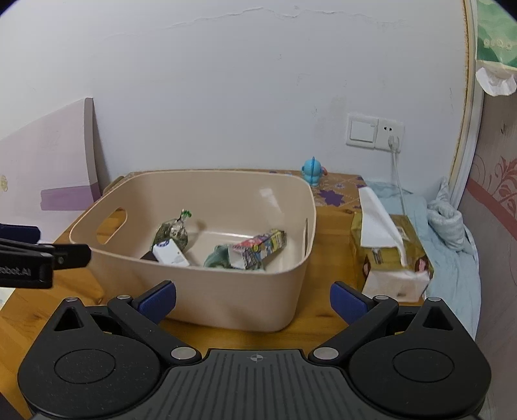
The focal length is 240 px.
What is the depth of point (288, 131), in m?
0.611
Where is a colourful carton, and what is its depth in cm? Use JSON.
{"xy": [258, 247], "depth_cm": 32.9}
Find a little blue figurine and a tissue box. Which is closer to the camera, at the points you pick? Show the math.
Little blue figurine: pixel (312, 170), depth ≈ 55.6 cm
Tissue box: pixel (393, 258), depth ≈ 27.0 cm
Comparison: 27.0 < 55.6
Answer: tissue box
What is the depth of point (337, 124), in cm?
58.1
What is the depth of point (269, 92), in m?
0.556
